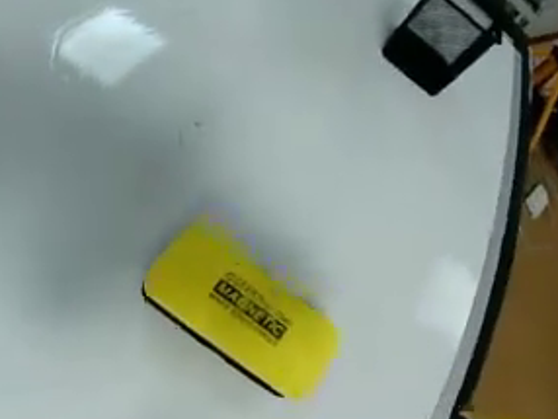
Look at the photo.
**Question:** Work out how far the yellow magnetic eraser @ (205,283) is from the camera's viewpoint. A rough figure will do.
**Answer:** Roughly 22cm.

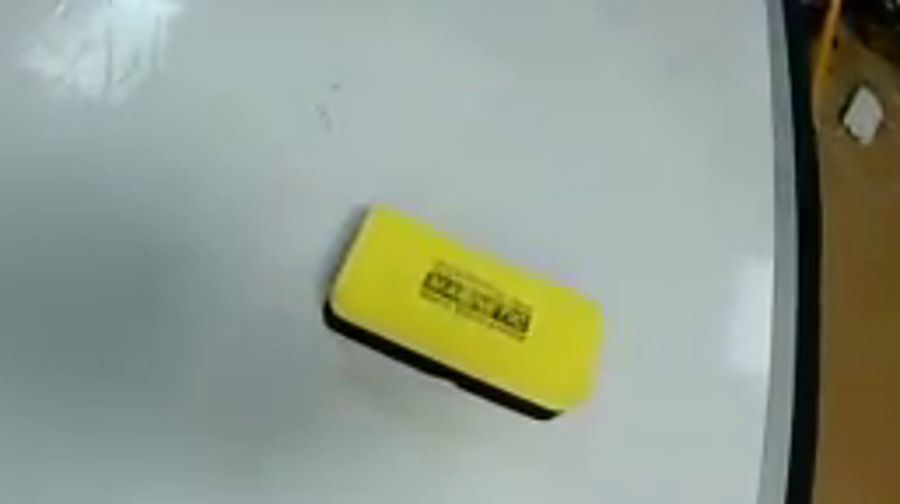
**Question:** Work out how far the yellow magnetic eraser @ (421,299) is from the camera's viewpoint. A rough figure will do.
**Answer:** Roughly 29cm.

